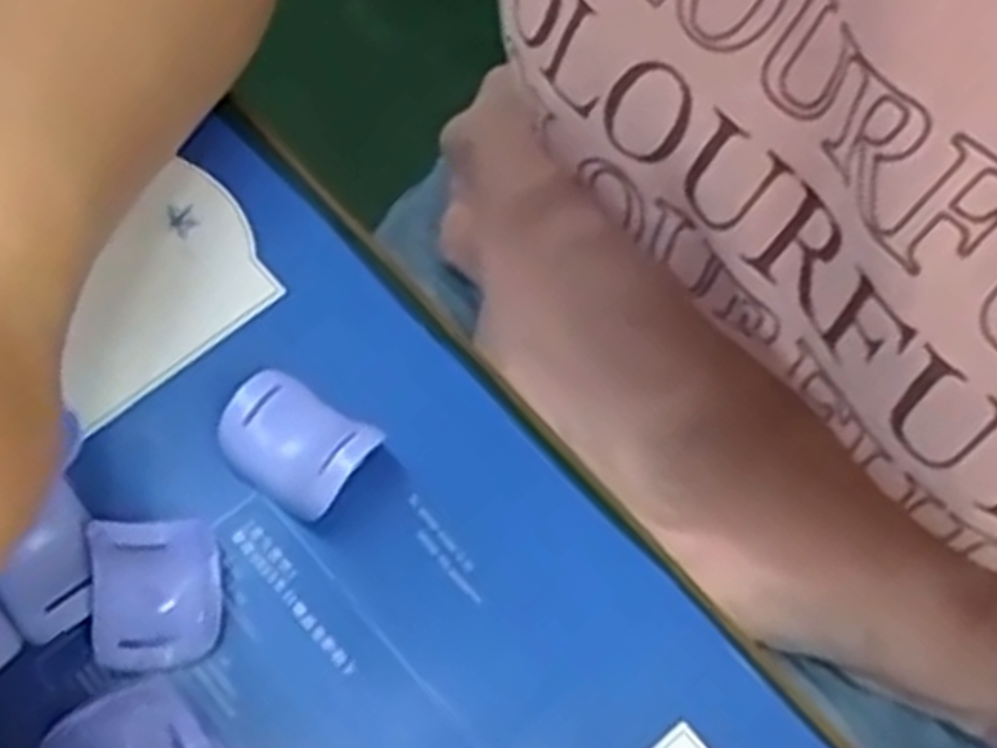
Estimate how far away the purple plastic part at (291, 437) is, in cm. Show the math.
Edge pixels: (235, 392), (347, 482)
Actual size: about 3.6 cm
Size in pixels = sqrt((347 - 235)^2 + (482 - 392)^2) = 144 px
Focal length: about 1260 px
Distance from the camera = focal length * actual size / size in pixels = 1260 * 3.6 / 144 = 31.5 cm
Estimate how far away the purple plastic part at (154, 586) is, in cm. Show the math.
Edge pixels: (154, 521), (154, 672)
Actual size: about 3.7 cm
Size in pixels = 672 - 521 = 151 px
Distance from the camera = focal length * actual size / size in pixels = 1260 * 3.7 / 151 = 30.9 cm
